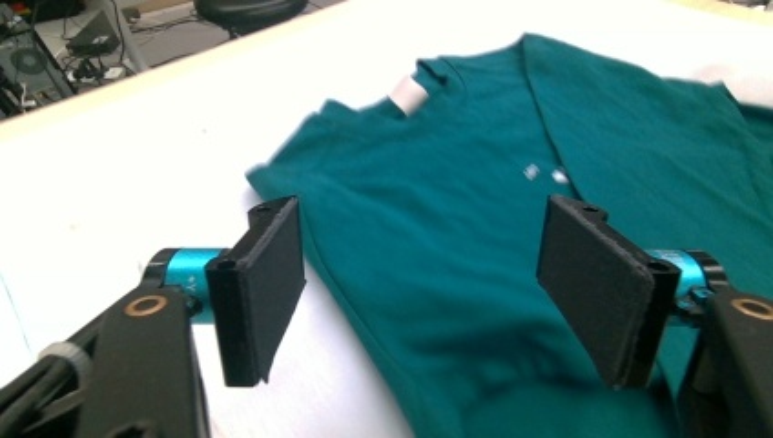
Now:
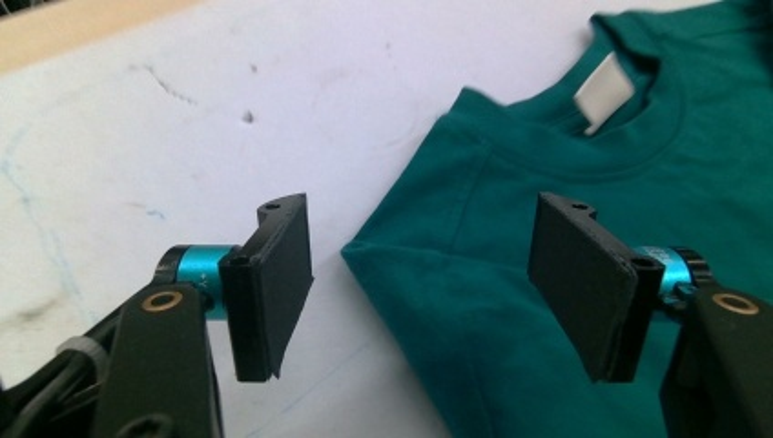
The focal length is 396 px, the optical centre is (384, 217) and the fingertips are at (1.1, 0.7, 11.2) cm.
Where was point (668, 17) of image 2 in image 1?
[469, 59]
